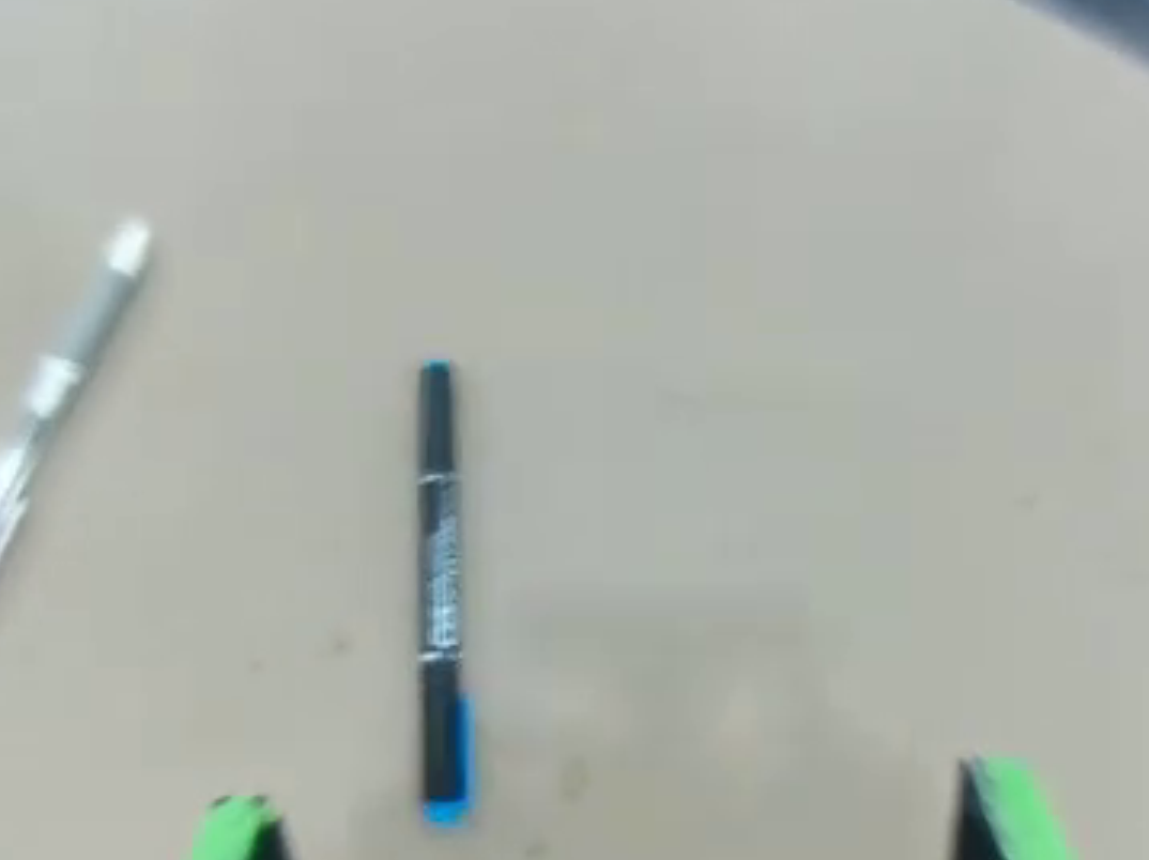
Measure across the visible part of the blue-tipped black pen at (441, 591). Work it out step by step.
Physical span ≈ 13.1 cm
Endpoints: (436, 364), (447, 822)
Span in the image = √((447 - 436)² + (822 - 364)²) = 458 px
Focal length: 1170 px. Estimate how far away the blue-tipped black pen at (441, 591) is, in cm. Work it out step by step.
Depth = focal length × physical span / span in the image = 1170 × 13.1 / 458 = 33.5 cm
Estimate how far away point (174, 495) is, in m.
0.333
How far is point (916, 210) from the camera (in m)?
0.359
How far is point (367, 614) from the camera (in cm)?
33.2
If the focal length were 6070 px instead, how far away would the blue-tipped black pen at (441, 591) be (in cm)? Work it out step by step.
Depth = focal length × physical span / span in the image = 6070 × 13.1 / 458 = 173.6 cm
